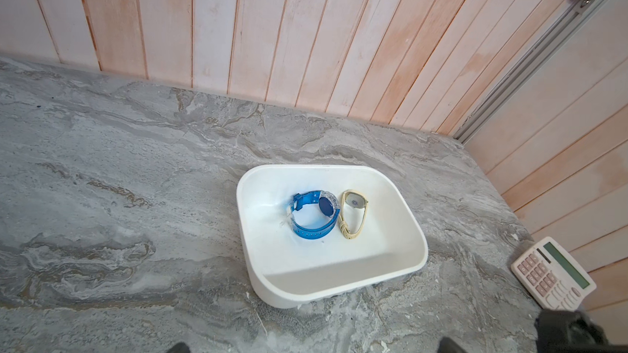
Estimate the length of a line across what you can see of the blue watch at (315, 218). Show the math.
Physical size ≈ 6.8 cm
Edges: (311, 191), (318, 238)
Size in pixels = √((318 - 311)² + (238 - 191)²) = 48 px
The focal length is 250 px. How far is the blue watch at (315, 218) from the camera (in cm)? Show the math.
Depth = focal length · physical size / size in pixels = 250 · 6.8 / 48 = 35.4 cm
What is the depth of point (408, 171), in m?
0.535
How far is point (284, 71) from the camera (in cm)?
47.9
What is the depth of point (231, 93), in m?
0.475
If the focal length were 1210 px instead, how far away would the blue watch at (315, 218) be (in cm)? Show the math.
Depth = focal length · physical size / size in pixels = 1210 · 6.8 / 48 = 171.4 cm
